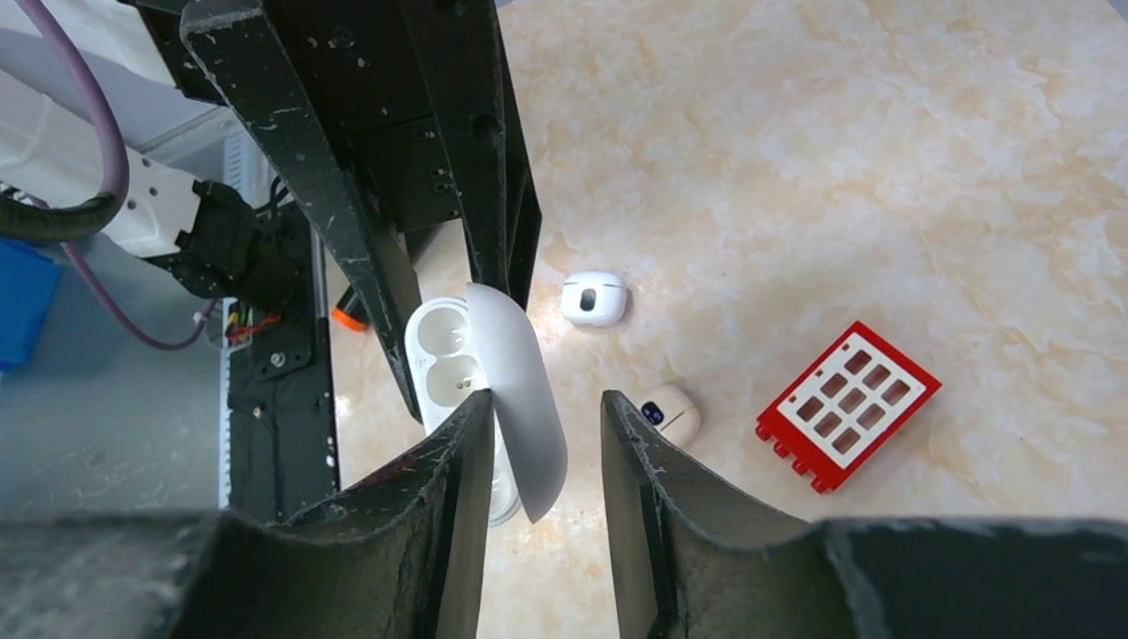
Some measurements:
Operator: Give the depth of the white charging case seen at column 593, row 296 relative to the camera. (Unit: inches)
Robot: approx. 18.1 inches
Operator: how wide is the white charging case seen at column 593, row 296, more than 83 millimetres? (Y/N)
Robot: N
